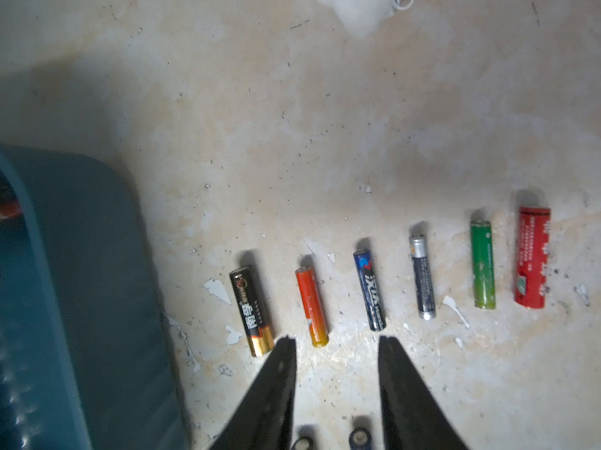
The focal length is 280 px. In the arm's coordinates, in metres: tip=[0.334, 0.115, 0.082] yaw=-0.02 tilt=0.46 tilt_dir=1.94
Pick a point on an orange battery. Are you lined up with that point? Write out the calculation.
Orange battery: at (306, 279)
Spot straight below the gripper: (355, 281)
Offset right in the image ≈ -0.027 m
Offset up in the image ≈ 0.002 m
Image right, in the arm's axes = (cos(yaw), sin(yaw)) = (cos(-0.02), sin(-0.02)) = (1.000, -0.020)
Image up, in the arm's axes = (-sin(yaw), cos(yaw)) = (0.020, 1.000)
Move = offset right × image right + offset up × image up = -0.027 × (1.000, -0.020) + 0.002 × (0.020, 1.000) = (-0.027, 0.003) m
Goal = tip + move = (0.334, 0.115) + (-0.027, 0.003) = (0.307, 0.118) m
Distance to move = √((-0.027)² + 0.003²) = 0.027 m
Lined up (within 0.02 m)? 0.027 ≥ 0.02, so no
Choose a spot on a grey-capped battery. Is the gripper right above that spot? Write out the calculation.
Grey-capped battery: at (426, 307)
Spot straight below the gripper: (355, 281)
Offset right in the image ≈ 0.039 m
Offset up in the image ≈ -0.007 m
Image right, in the arm's axes = (cos(yaw), sin(yaw)) = (cos(-0.02), sin(-0.02)) = (1.000, -0.020)
Image up, in the arm's axes = (-sin(yaw), cos(yaw)) = (0.020, 1.000)
Move = offset right × image right + offset up × image up = 0.039 × (1.000, -0.020) + (-0.007) × (0.020, 1.000) = (0.039, -0.008) m
Goal = tip + move = (0.334, 0.115) + (0.039, -0.008) = (0.373, 0.107) m
Distance to move = √(0.039² + (-0.008)²) = 0.040 m
Lined up (within 0.02 m)? 0.040 ≥ 0.02, so no
